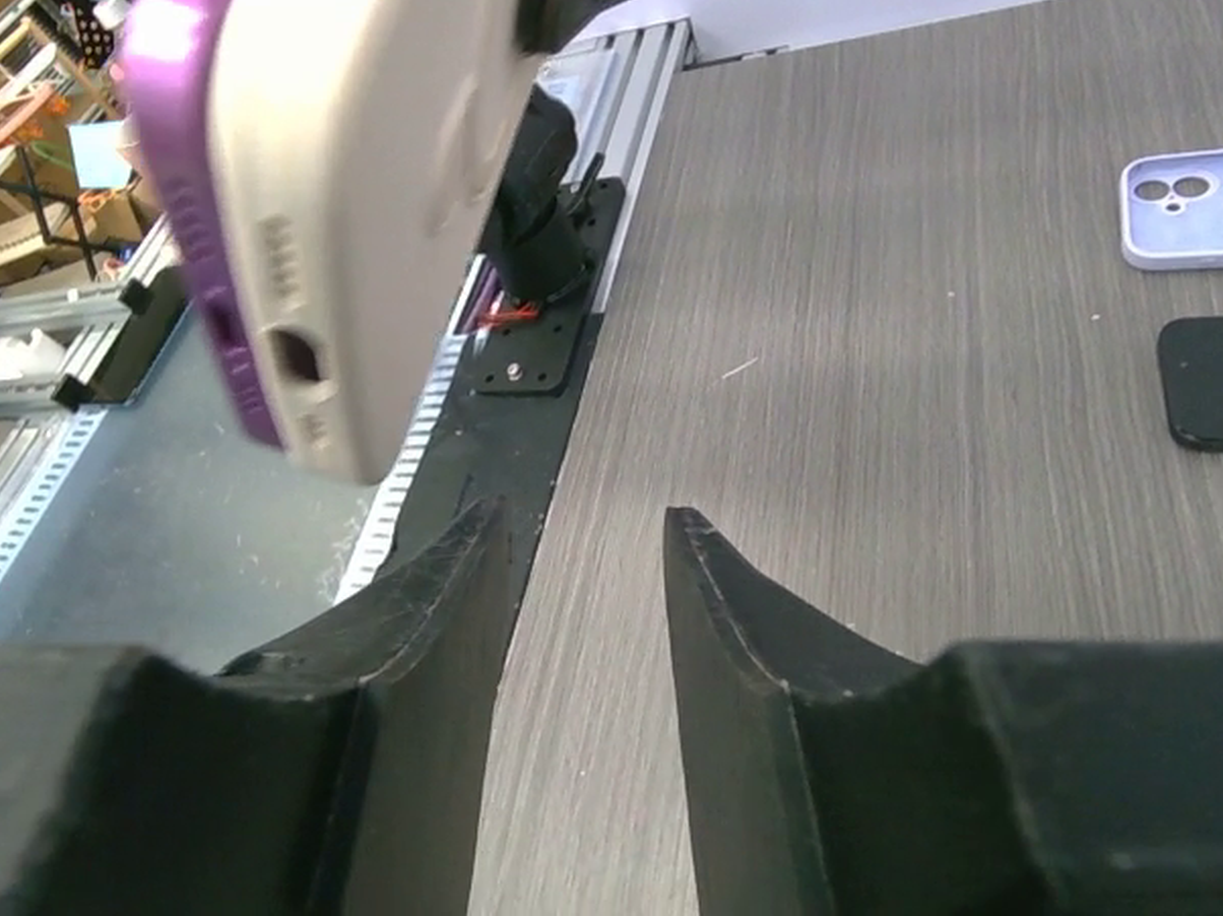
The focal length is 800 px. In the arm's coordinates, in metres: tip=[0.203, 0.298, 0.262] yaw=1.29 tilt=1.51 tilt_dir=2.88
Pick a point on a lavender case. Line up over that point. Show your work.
Lavender case: at (181, 1)
Going straight down, the gripper lands at: (583, 523)
Offset right in the image ~ 0.003 m
Offset up in the image ~ -0.011 m (measured parallel to the ground, though from here the point appears above the landing spot)
Image right, in the arm's axes = (cos(yaw), sin(yaw)) = (cos(1.29), sin(1.29)) = (0.277, 0.961)
Image up, in the arm's axes = (-sin(yaw), cos(yaw)) = (-0.961, 0.277)
Move = offset right * image right + offset up * image up = 0.003 * (0.277, 0.961) + (-0.011) * (-0.961, 0.277) = (0.011, 0.000) m
Goal = tip + move = (0.203, 0.298) + (0.011, 0.000) = (0.214, 0.298) m
Distance to move = sqrt(0.011**2 + 0.000**2) = 0.011 m
Lined up to begin with (within 0.02 m)? 0.011 < 0.02, so yes
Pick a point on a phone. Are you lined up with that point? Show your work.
Phone: at (1201, 348)
Going straight down, the gripper lands at: (583, 523)
Offset right in the image ~ 0.225 m
Offset up in the image ~ 0.177 m
Image right, in the arm's axes = (cos(yaw), sin(yaw)) = (cos(1.29), sin(1.29)) = (0.277, 0.961)
Image up, in the arm's axes = (-sin(yaw), cos(yaw)) = (-0.961, 0.277)
Move = offset right * image right + offset up * image up = 0.225 * (0.277, 0.961) + 0.177 * (-0.961, 0.277) = (-0.108, 0.265) m
Goal = tip + move = (0.203, 0.298) + (-0.108, 0.265) = (0.095, 0.563) m
Distance to move = sqrt((-0.108)**2 + 0.265**2) = 0.286 m
Lined up (within 0.02 m)? 0.286 >= 0.02, so no
